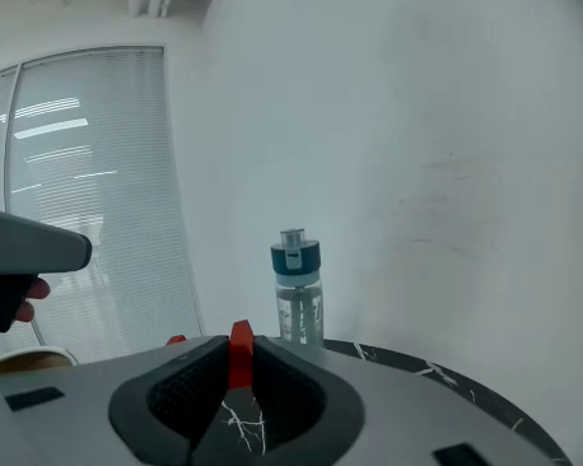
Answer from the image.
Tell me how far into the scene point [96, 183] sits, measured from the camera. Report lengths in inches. 28.0 in
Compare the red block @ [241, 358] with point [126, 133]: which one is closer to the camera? the red block @ [241, 358]
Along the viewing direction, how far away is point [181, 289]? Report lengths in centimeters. 103.0 cm
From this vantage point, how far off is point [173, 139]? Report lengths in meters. 0.999 m
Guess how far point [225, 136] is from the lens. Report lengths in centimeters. 89.3 cm
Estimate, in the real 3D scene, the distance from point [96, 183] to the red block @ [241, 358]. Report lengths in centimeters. 126.1 cm
